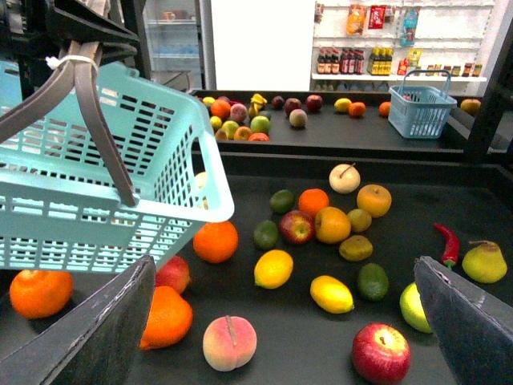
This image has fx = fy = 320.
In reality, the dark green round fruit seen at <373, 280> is 0.06 meters wide.
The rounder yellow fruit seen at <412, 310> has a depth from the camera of 0.54 meters.
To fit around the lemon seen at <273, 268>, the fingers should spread 0.07 meters.
